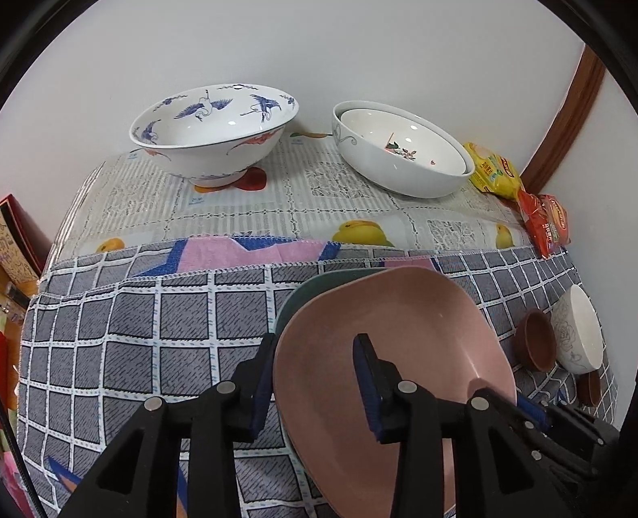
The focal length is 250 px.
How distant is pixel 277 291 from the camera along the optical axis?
0.180 m

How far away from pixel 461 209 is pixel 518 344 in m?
0.207

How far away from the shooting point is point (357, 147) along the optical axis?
24.0 cm

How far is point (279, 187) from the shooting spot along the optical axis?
26.3 centimetres

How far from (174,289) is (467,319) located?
0.698 feet

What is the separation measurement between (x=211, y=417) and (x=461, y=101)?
538 mm

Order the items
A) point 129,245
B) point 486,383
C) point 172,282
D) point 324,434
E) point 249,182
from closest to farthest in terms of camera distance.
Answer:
point 324,434, point 486,383, point 172,282, point 129,245, point 249,182

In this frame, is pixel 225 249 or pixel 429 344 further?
pixel 225 249

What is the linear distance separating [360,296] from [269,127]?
153mm

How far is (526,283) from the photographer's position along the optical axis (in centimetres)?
25.1

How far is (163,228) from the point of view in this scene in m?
0.204

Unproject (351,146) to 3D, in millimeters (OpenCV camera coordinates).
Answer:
(35, -121, 246)

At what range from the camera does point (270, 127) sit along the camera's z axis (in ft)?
0.605

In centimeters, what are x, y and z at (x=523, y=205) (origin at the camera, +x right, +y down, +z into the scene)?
(35.4, -10.1, 31.5)

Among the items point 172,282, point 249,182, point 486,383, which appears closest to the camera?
point 486,383

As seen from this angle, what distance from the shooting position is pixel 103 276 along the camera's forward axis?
0.513 feet

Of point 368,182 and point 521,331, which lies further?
point 368,182

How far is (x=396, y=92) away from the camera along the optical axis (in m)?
0.325

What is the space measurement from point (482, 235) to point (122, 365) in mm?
401

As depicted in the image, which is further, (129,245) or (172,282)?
(129,245)

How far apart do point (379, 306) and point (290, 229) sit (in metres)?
0.114

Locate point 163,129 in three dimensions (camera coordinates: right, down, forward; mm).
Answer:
(-184, -160, 226)

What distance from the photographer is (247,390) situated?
72 millimetres
